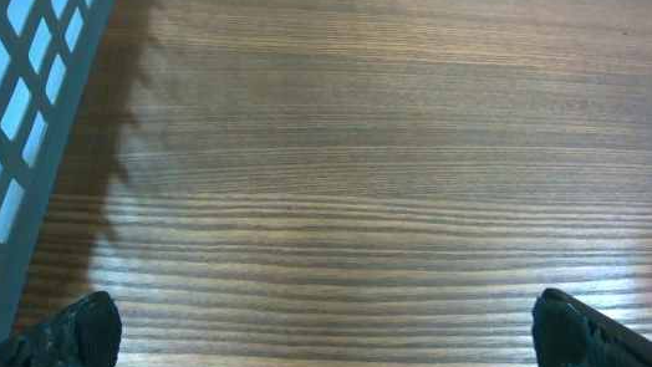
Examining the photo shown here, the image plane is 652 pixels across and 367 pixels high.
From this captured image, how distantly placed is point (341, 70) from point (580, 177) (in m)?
0.19

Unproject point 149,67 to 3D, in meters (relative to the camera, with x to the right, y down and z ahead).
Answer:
(-0.122, -0.080, 0.277)

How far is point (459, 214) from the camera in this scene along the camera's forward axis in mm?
254

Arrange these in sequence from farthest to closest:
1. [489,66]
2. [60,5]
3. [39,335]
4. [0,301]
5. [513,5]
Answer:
[513,5], [489,66], [60,5], [0,301], [39,335]

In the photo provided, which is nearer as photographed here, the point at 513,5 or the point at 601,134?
the point at 601,134

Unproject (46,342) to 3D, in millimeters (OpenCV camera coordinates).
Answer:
(-50, 28, 72)

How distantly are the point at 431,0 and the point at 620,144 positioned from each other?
193mm

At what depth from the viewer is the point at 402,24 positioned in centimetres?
33.2

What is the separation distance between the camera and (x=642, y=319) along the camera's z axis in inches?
9.32

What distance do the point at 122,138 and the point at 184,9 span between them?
12.4cm

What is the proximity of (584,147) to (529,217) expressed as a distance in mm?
83

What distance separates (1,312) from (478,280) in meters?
0.24

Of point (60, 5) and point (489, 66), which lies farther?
point (489, 66)

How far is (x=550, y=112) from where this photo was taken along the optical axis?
306 millimetres

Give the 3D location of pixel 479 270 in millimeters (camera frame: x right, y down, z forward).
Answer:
(91, 51, 239)

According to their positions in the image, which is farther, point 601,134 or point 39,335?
point 601,134

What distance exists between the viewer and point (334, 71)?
11.70 inches

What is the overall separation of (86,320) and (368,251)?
17.0 centimetres

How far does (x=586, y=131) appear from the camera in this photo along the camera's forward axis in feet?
0.99

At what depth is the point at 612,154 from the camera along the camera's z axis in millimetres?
294

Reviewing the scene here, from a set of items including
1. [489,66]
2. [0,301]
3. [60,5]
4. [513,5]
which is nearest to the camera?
[0,301]

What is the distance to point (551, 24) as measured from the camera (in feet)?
1.18

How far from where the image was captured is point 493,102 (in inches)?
11.94
